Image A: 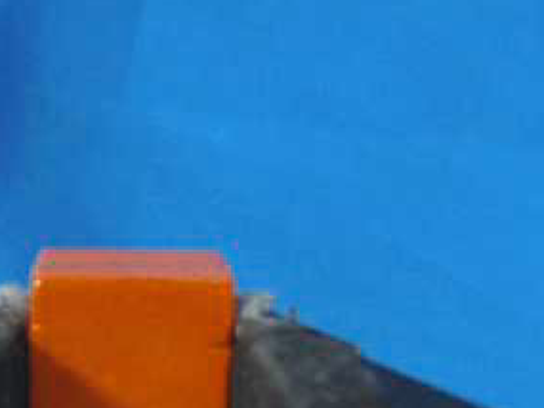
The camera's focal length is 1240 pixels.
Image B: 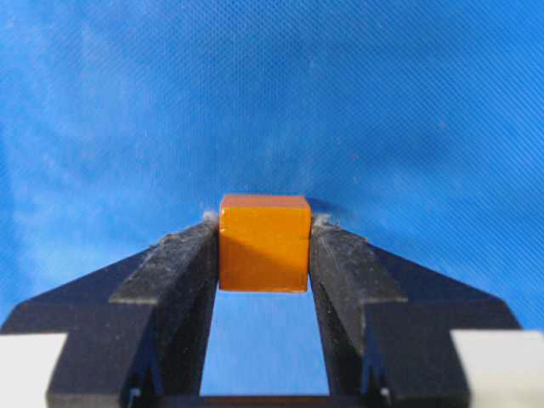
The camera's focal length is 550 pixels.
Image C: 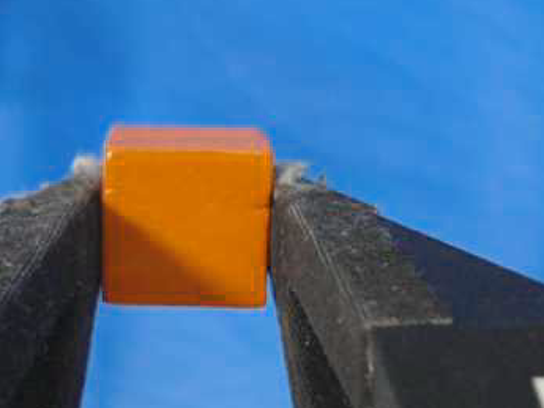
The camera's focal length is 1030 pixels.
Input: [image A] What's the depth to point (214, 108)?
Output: Depth: 375 mm.
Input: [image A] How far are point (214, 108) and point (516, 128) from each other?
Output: I'd say 88 mm.
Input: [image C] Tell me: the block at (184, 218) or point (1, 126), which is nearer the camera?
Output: I'd say the block at (184, 218).
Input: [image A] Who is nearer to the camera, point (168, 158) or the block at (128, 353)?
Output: The block at (128, 353) is closer.
